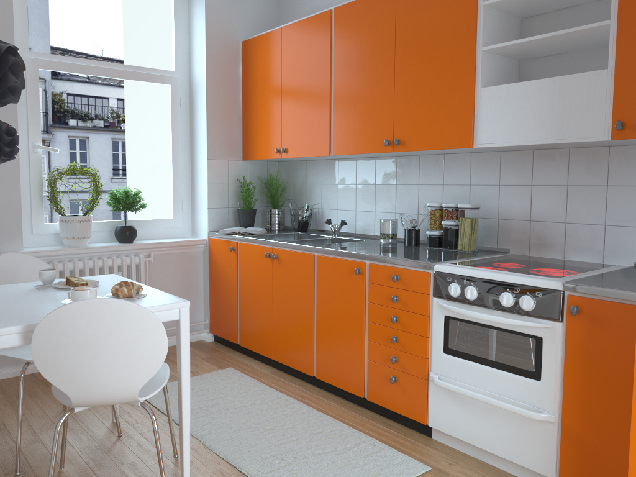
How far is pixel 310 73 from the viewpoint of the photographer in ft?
12.0

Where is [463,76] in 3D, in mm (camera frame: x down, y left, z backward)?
(-783, -809, -2756)

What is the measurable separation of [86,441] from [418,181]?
2.36 metres

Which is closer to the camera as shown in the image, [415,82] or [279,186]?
[415,82]

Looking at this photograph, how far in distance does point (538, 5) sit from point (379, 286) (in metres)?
1.58

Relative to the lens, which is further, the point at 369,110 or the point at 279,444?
the point at 369,110

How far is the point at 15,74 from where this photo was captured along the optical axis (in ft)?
6.76

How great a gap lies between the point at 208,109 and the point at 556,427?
3.13 metres

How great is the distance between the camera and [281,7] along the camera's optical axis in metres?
4.47

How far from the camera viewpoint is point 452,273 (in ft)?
8.24

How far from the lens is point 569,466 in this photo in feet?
6.96

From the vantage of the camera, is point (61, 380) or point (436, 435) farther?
point (436, 435)

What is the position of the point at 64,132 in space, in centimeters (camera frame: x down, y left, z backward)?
(-68, 163, -377)

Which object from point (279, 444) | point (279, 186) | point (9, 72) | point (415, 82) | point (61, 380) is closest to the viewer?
point (61, 380)

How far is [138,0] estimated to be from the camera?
406 cm

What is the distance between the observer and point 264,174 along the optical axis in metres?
4.52

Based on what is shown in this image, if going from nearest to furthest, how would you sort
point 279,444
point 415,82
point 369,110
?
1. point 279,444
2. point 415,82
3. point 369,110

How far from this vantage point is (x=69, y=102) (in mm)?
3777

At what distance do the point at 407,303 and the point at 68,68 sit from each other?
2773 mm

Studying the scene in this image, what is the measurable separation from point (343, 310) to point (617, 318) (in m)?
1.44

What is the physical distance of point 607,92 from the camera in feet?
7.36

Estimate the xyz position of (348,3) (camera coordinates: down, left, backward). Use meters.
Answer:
(-1.40, -0.29, -3.35)

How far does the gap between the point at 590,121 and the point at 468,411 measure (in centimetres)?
136
